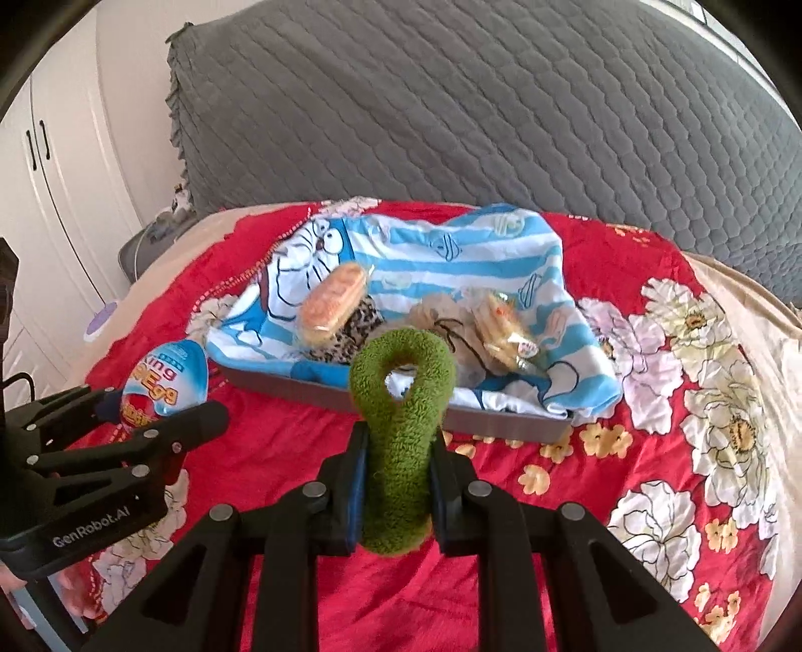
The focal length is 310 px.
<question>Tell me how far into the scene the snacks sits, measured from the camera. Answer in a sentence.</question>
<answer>The depth of the snacks is 24.6 centimeters.</answer>
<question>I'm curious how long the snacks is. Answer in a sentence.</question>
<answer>The longest side of the snacks is approximately 8.4 centimeters.</answer>
